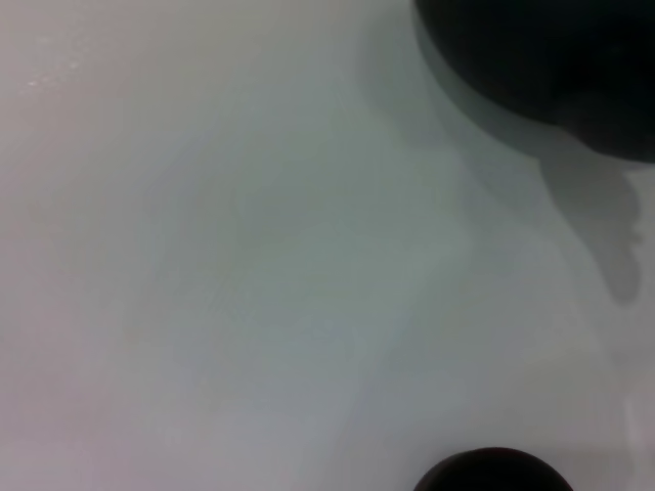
Camera distance of the spot at pixel <6, 260>?
(A) 120 mm
(B) 201 mm
(B)
Camera distance of the spot at pixel <72, 363>?
(A) 50 mm
(B) 98 mm
(C) 194 mm
(D) 383 mm
(C)
Camera distance of the spot at pixel <201, 222>?
(A) 214 mm
(B) 413 mm
(C) 797 mm
(D) 110 mm
(A)
Camera distance of the spot at pixel <337, 391>?
(A) 630 mm
(B) 357 mm
(C) 203 mm
(C)
Camera distance of the spot at pixel <454, 146>?
(A) 236 mm
(B) 344 mm
(A)
